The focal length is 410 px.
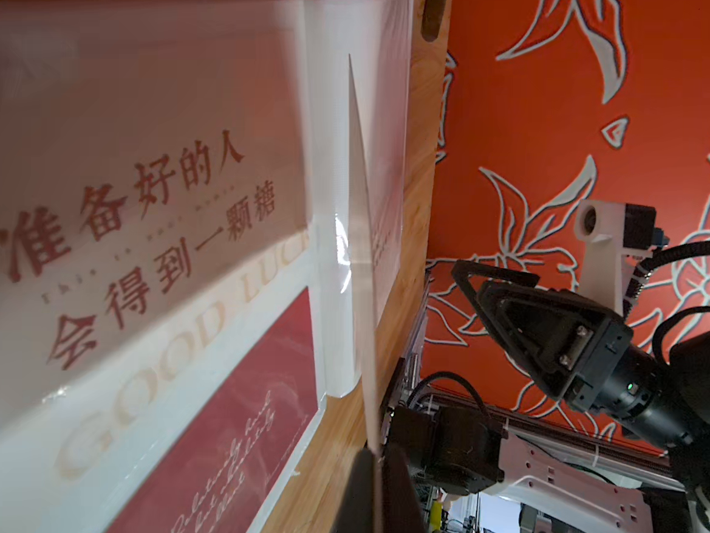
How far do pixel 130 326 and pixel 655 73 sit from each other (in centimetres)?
67.6

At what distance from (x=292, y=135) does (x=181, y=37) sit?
0.064 metres

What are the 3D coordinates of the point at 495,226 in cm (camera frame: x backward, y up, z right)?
(-70.2, 6.8, 24.8)

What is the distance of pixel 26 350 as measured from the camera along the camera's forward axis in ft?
0.311

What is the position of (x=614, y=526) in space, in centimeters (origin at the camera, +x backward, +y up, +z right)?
(-48.6, -28.5, 30.8)

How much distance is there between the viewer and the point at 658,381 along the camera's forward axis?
31.3cm

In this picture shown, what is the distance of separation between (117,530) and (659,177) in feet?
2.340

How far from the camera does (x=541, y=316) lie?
1.013 ft

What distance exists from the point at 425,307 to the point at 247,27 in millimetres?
711

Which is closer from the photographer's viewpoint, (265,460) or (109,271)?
(109,271)

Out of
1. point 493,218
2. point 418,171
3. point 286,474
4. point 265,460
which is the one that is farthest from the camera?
point 493,218

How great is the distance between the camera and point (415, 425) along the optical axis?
56.4 centimetres

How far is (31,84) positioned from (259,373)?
0.137 metres

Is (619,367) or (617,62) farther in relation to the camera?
(617,62)

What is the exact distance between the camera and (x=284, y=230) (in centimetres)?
18.4

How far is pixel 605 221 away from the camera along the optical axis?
1.058ft

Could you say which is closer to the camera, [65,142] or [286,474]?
[65,142]

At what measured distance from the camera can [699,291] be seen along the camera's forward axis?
623mm

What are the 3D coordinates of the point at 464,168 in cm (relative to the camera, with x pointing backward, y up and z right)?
(-67.7, 15.8, 18.8)

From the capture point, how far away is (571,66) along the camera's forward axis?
55.5 centimetres

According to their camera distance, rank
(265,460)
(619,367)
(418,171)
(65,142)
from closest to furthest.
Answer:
(65,142)
(265,460)
(619,367)
(418,171)

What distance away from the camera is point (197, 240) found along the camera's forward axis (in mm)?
136

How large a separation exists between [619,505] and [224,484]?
522mm
